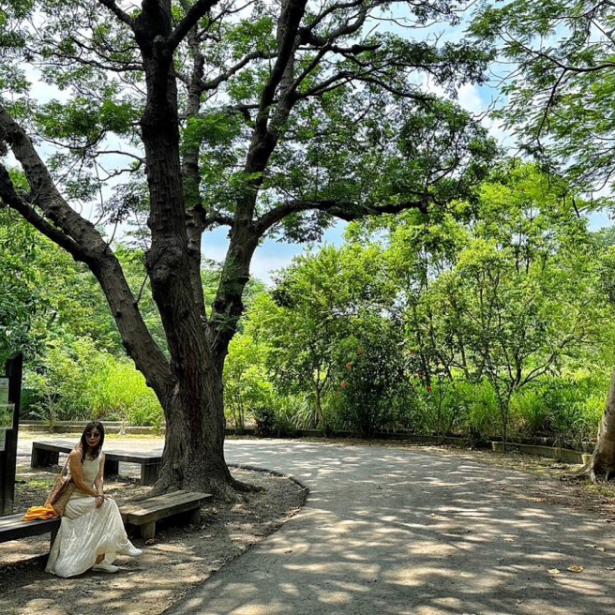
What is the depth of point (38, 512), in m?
5.191
